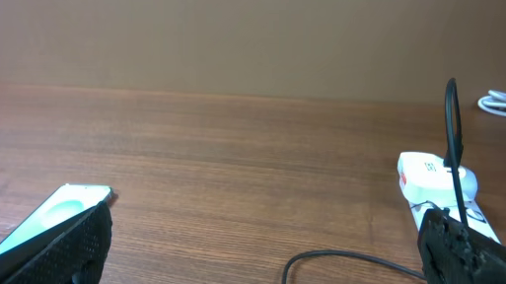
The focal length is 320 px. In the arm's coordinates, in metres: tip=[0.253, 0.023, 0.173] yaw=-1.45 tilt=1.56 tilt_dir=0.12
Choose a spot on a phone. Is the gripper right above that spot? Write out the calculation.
Phone: pixel (73, 198)
Going straight down, the gripper lands: below the picture
Gap right in the picture ≈ -0.224 m
Gap up in the picture ≈ 0.216 m
Picture right, in the arm's axes = (cos(yaw), sin(yaw)) = (cos(-1.45), sin(-1.45)) = (0.121, -0.993)
Picture up, in the arm's axes = (-sin(yaw), cos(yaw)) = (0.993, 0.121)
Move = gap right × picture right + gap up × picture up = -0.224 × (0.121, -0.993) + 0.216 × (0.993, 0.121) = (0.187, 0.249) m
Goal = tip + move = (0.253, 0.023) + (0.187, 0.249) = (0.440, 0.272) m
Length of the move = √(0.187² + 0.249²) = 0.311 m
Lined up (within 0.02 m)? 0.311 ≥ 0.02, so no
